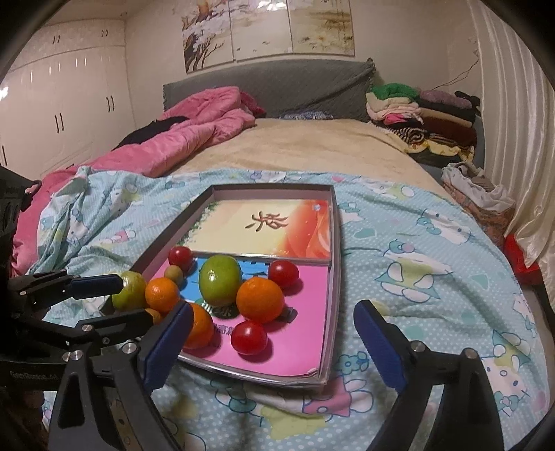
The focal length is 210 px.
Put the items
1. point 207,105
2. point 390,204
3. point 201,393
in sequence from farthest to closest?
point 207,105 → point 390,204 → point 201,393

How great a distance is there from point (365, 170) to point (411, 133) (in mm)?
1054

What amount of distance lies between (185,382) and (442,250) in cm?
33.4

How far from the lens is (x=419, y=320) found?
163mm

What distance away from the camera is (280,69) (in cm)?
148.6

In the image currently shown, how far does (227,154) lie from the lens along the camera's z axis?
67.1 cm

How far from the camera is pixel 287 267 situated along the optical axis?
206 millimetres

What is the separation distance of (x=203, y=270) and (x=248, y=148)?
65.3 centimetres

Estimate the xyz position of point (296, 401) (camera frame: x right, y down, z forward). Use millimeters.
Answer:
(15, 110, 117)

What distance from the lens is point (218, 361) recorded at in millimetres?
152

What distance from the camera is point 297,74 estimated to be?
58.17 inches

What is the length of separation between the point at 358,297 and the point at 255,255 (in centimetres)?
12.4

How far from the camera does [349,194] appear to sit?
0.37m

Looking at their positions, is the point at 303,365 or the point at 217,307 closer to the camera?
the point at 303,365

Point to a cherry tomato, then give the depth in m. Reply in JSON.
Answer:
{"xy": [249, 337], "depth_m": 0.147}

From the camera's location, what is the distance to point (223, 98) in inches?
53.89

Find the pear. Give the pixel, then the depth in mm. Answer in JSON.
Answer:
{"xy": [130, 290], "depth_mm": 174}

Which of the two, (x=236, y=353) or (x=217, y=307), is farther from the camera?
(x=217, y=307)

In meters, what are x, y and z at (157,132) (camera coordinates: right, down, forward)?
(-0.799, -0.754, 1.140)
